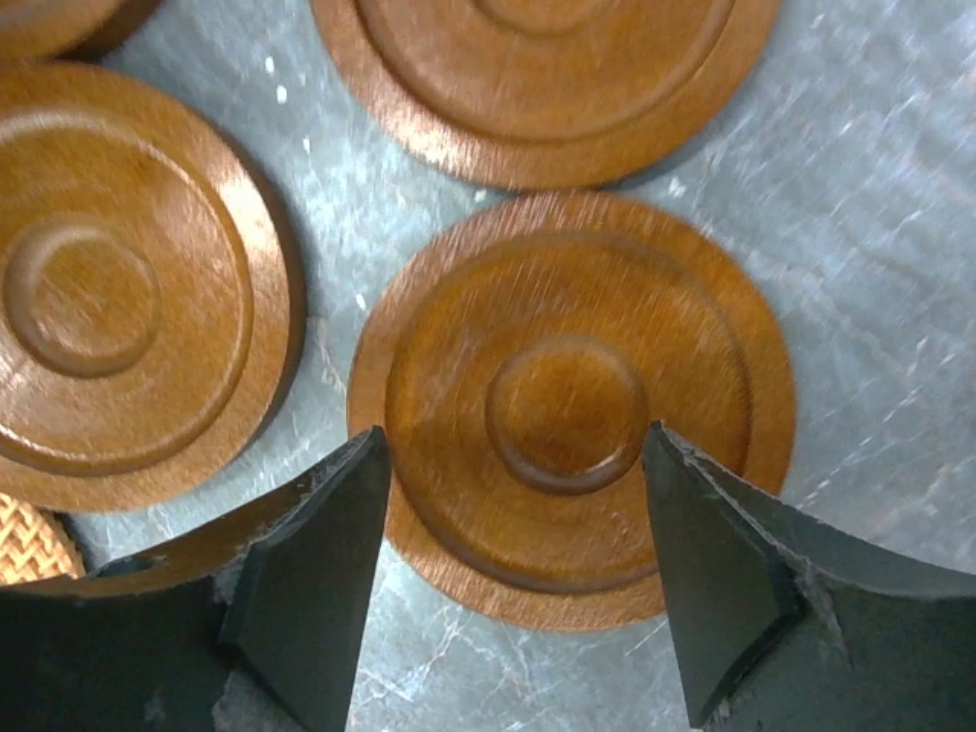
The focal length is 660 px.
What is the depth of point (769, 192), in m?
0.162
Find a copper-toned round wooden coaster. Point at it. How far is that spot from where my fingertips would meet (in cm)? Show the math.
Where the fingertips would meet: pixel (515, 442), depth ≈ 15.0 cm
Copper-toned round wooden coaster: pixel (92, 321), depth ≈ 16.5 cm
Forward = object depth - fingertip depth = 16.5 - 15.0 = 1.5 cm
Right of the fingertips ≈ -10.7 cm
Down from the fingertips ≈ -2.9 cm
Distance = √(forward² + right² + down²) = √(1.5² + (-10.7)² + (-2.9)²) = 11.2 cm
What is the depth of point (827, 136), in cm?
16.0
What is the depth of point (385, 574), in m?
0.179
